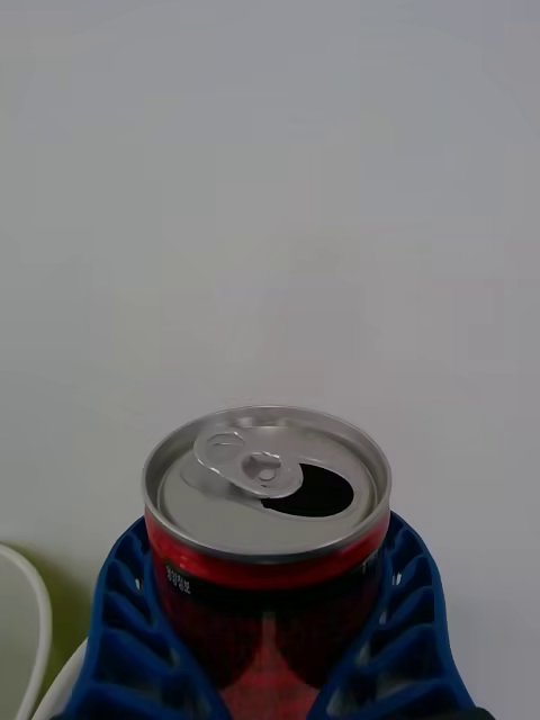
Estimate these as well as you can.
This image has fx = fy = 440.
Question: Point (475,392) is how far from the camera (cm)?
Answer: 20.8 centimeters

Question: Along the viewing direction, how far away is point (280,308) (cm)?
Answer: 20.3 centimeters

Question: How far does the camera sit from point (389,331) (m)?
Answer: 0.201 meters

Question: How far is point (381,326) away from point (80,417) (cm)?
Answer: 16.8 centimeters

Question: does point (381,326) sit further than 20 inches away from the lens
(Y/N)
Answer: N

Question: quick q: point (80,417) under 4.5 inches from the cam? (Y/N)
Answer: N

